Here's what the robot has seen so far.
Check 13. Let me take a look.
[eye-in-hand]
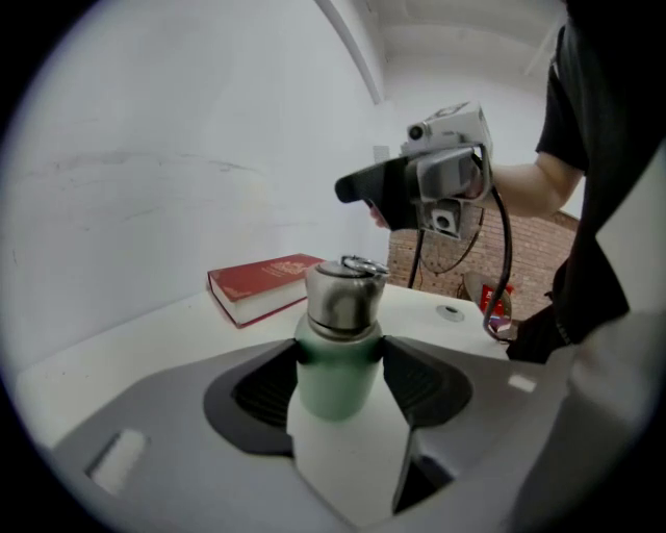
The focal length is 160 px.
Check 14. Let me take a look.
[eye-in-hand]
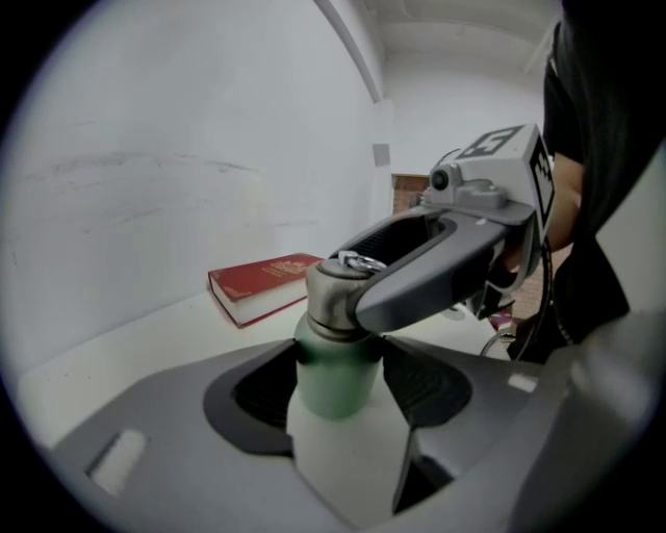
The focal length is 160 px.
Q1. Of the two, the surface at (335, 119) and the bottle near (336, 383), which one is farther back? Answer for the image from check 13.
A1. the surface at (335, 119)

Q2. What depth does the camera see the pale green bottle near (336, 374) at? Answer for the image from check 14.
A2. 0.078 metres

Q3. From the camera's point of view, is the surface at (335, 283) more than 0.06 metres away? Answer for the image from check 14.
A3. yes

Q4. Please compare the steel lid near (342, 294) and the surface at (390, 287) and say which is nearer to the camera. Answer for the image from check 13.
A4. the steel lid near (342, 294)

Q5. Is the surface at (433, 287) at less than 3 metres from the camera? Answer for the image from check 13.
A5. yes

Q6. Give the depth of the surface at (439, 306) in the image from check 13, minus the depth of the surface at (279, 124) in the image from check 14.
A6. -0.061 metres

